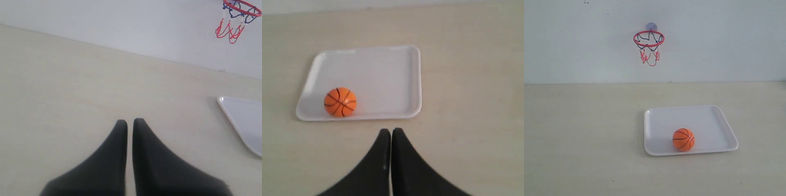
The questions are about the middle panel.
the ball near (340, 102) further than 70cm from cam
Write 1 for yes and 0 for no.
0
How distant is pixel (316, 156) from the ball near (340, 102) in centimetres? Roughly is fine.
12
What's the front-to-back distance from pixel (398, 134) to pixel (316, 156), relative to the camera in centimetres? Roughly is fine.
27
